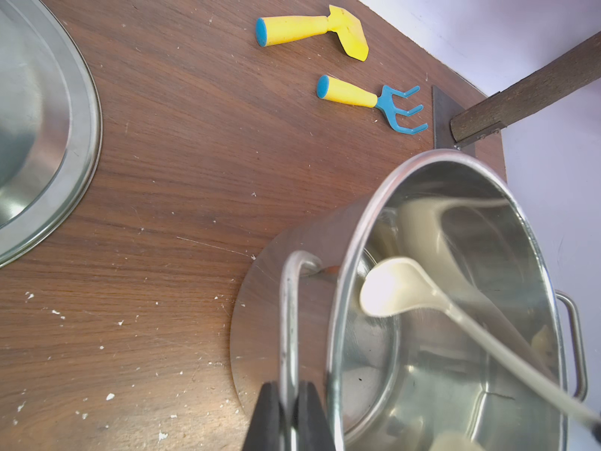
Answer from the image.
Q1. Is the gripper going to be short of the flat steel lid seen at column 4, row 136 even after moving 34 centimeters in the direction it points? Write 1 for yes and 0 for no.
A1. 0

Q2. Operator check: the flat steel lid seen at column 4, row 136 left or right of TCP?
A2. Left, that's it.

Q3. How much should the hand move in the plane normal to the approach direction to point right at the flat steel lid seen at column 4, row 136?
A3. Shift 21.8 centimeters to the left and 6.9 centimeters up.

